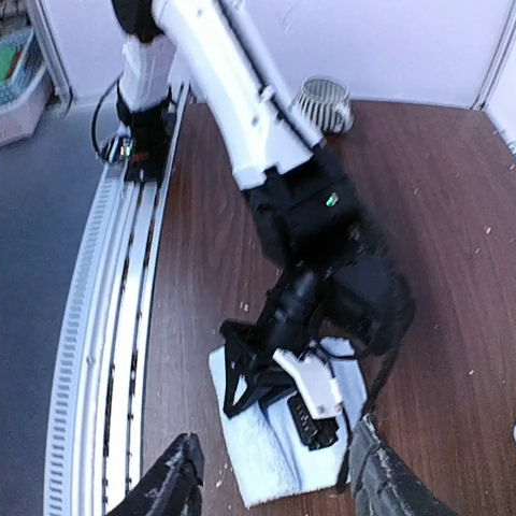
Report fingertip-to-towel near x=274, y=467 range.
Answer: 29.0 centimeters
